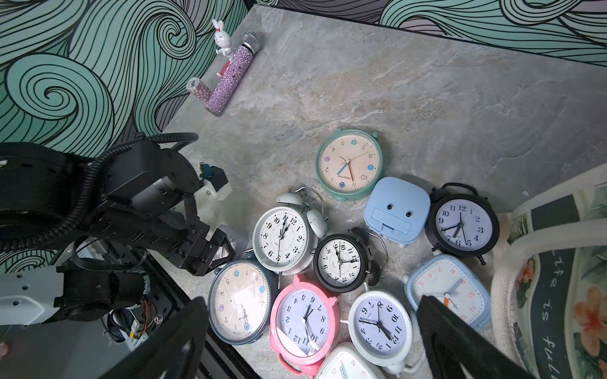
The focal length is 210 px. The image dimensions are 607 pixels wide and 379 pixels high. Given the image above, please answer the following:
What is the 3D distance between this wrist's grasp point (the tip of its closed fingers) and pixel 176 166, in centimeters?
22.5

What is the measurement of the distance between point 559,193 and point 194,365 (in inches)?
12.75

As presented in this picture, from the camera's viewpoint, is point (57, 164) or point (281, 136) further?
point (281, 136)

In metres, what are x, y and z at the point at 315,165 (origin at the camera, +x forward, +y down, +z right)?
(0.400, -0.039, 0.011)

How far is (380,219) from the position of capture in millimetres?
340

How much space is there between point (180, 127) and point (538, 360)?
742 mm

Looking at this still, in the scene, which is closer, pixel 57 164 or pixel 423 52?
pixel 57 164

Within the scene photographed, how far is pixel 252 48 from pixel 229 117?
194mm

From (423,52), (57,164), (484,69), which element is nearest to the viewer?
(57,164)

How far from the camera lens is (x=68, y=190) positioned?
20.2 centimetres

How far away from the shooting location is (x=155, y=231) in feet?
0.917

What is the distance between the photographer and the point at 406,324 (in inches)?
11.50

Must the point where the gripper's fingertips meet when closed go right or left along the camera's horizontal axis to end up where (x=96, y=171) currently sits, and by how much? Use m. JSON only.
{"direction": "left", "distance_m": 0.216}

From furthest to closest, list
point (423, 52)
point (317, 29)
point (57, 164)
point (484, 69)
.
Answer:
point (317, 29) → point (423, 52) → point (484, 69) → point (57, 164)

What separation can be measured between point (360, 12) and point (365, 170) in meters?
0.413

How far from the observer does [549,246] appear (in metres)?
0.177

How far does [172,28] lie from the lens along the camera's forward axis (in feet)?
1.881

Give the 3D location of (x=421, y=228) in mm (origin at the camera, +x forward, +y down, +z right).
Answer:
(324, 58, 170)

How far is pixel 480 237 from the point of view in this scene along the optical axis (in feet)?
0.990

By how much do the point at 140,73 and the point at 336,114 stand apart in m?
0.530

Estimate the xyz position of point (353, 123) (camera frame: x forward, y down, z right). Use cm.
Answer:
(44.9, -12.5, 9.3)

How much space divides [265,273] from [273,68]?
1.553 feet

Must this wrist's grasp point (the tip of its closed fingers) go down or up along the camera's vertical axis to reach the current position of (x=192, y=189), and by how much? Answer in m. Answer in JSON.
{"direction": "up", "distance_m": 0.049}

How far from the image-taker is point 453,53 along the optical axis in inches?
17.38

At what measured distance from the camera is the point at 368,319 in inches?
12.21

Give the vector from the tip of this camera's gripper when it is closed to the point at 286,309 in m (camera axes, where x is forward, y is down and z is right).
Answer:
(0.248, 0.133, -0.036)

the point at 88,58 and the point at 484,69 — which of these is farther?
the point at 88,58
